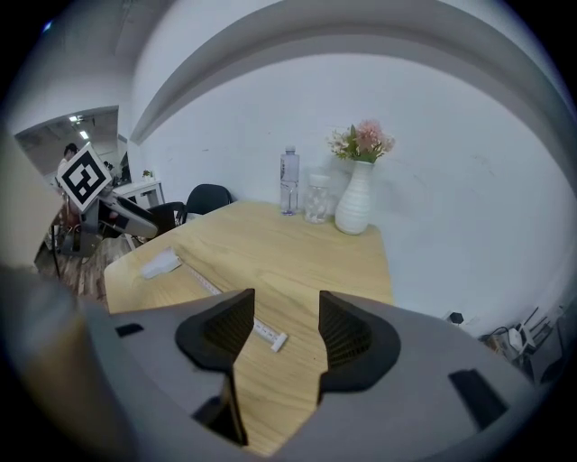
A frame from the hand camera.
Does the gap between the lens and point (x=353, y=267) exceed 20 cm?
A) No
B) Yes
B
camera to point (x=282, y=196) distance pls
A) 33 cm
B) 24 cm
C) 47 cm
C
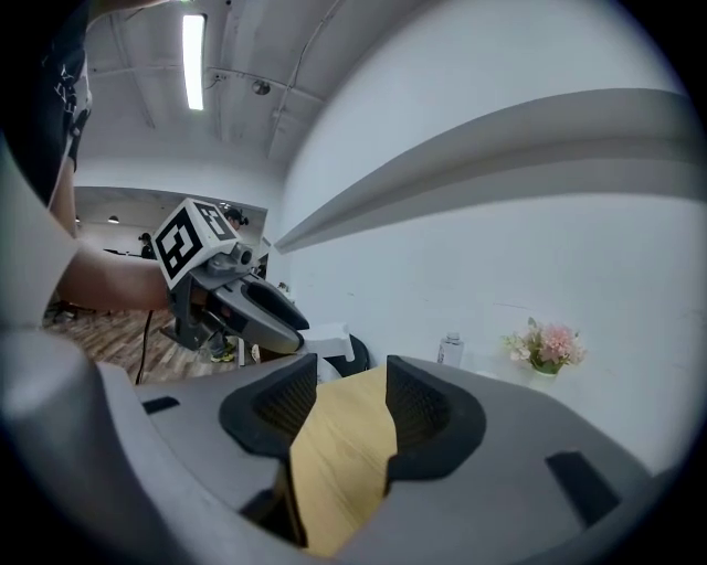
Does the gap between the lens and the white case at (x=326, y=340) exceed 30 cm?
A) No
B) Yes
A
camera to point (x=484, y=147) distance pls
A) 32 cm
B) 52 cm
A
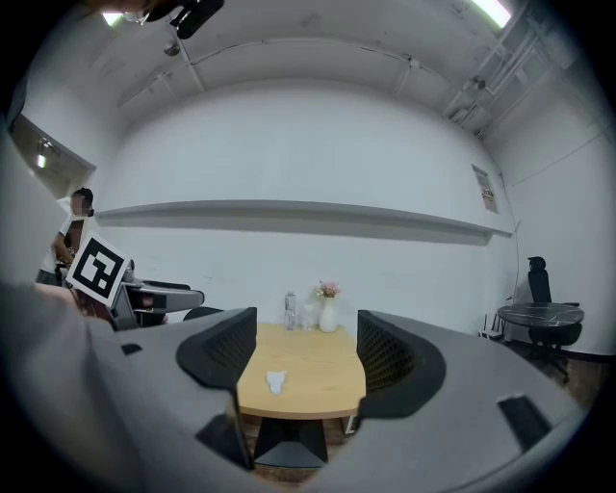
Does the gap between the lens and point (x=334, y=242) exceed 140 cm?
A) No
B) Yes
A
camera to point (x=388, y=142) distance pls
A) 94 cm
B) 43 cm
A
